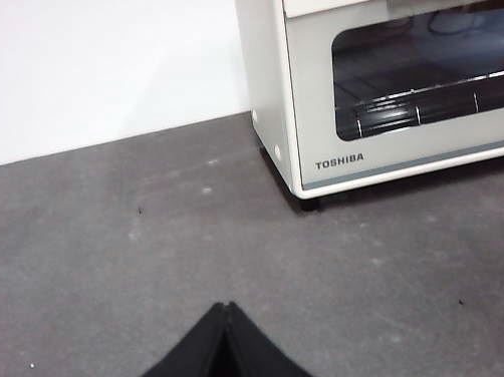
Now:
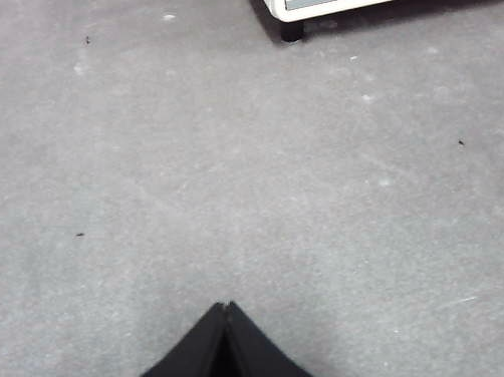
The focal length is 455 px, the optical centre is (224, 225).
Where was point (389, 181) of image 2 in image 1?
[399, 338]
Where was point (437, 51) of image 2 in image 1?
[435, 219]
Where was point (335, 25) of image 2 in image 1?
[346, 198]
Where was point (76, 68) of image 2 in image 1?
[130, 235]
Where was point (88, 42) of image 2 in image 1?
[140, 212]
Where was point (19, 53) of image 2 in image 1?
[83, 222]
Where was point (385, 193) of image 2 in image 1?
[396, 348]
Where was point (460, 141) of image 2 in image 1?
[460, 301]
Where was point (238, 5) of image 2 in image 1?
[264, 180]
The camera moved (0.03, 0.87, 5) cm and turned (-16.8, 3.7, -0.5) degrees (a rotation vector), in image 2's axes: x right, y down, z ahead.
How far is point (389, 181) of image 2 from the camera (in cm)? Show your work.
Match in image 1: (399, 338)
Lens distortion: small
With the camera's turn undone = (399, 338) rotated by (16.8, -3.7, 0.5) degrees = (361, 203)
Parallax in x = 361 - 389 = -28 px
Pixels from centre = 361 - 224 = 137 px
Depth = (focal length * move right - pixels from centre * move ahead) / parallax = (455 * 0.03 - 137 * 5) / (-28) = (13.65 - 685) / (-28) = -671.35 / (-28) = 24.0 cm
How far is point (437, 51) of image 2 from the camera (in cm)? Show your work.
Match in image 1: (435, 219)
Lens distortion: small
With the camera's turn undone = (435, 219) rotated by (16.8, -3.7, 0.5) degrees = (410, 85)
Parallax in y = 85 - 51 = 34 px
Pixels from centre = 85 - 225 = -140 px
Depth = (focal length * move down - pixels from centre * move ahead) / parallax = (455 * 0.87 - (-140) * 5) / 34 = (395.85 - (-700)) / 34 = 1095.85 / 34 = 32.2 cm
